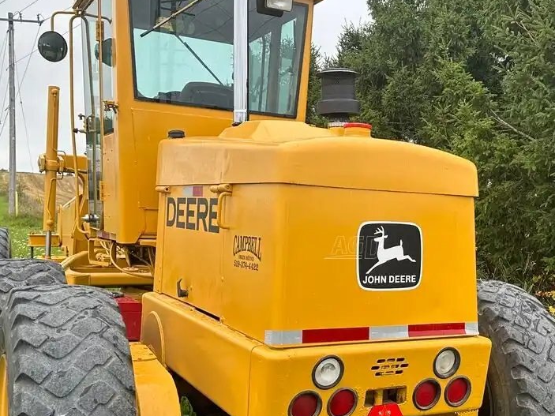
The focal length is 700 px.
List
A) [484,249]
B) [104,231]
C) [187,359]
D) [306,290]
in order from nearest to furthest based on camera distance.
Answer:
[306,290] → [187,359] → [104,231] → [484,249]

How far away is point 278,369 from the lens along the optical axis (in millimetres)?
2390

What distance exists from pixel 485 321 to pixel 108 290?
2.73 m

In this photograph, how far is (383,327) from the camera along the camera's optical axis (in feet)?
8.52

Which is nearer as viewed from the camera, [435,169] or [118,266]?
[435,169]

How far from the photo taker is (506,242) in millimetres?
7562

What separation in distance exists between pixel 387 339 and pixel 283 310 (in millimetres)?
436

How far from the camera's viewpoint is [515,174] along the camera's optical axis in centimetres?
734

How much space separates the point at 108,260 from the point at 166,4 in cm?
189

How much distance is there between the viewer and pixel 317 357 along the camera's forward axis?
2434mm

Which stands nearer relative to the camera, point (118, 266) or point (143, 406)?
point (143, 406)

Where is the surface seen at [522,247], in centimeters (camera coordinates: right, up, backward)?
(268, -43, -745)

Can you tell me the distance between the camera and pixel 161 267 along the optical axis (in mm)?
3601

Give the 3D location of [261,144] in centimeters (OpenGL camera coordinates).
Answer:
(-5, 23, -264)

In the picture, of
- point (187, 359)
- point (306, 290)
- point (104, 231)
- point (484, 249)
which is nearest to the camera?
point (306, 290)

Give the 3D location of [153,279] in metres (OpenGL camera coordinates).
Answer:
(-0.69, -0.41, -4.03)

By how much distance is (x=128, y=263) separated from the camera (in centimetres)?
453

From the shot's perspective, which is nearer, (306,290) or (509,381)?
(306,290)

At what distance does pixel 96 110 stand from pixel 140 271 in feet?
3.59

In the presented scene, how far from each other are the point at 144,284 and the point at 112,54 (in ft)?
4.41

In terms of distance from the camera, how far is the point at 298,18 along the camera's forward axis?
433 centimetres

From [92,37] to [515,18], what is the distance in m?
4.71

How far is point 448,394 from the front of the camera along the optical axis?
8.90ft
